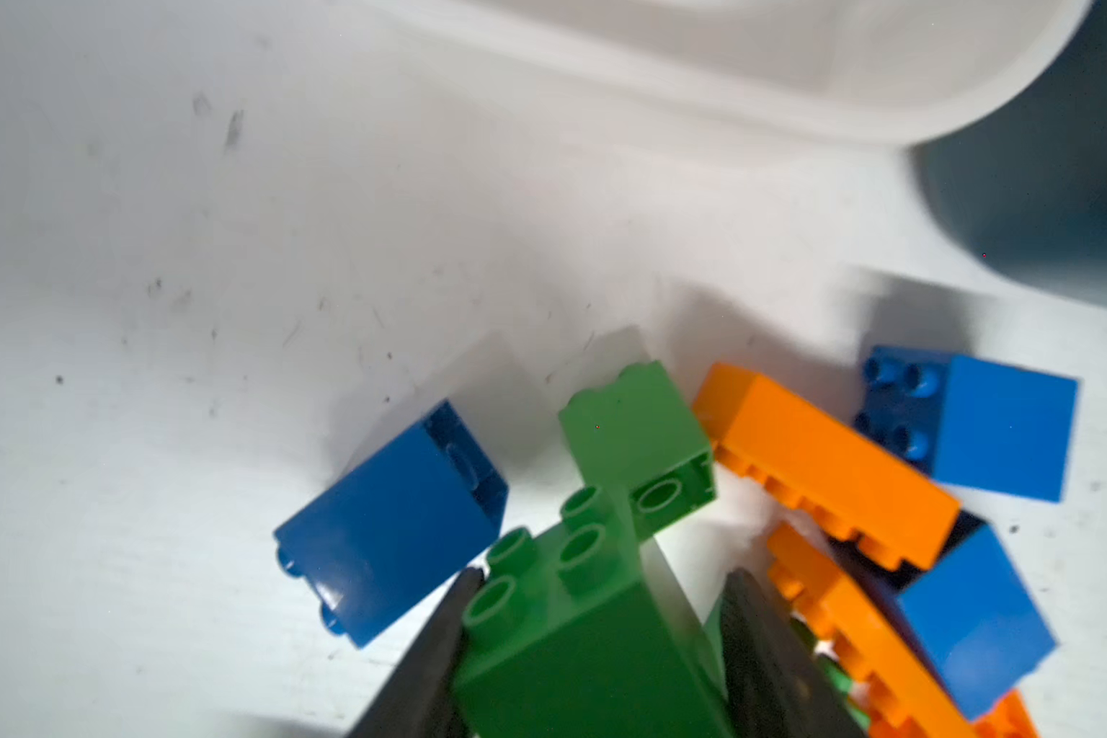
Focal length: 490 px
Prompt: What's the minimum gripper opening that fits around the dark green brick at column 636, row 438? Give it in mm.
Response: My estimate is 31 millimeters.

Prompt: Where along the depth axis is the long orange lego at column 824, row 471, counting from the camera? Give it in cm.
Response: The camera is 12.0 centimeters from the long orange lego at column 824, row 471.

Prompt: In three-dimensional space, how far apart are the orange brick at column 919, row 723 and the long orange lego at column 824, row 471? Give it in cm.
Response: Around 6.6 centimeters, point to point.

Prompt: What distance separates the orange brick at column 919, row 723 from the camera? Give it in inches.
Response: I'd say 4.8 inches.

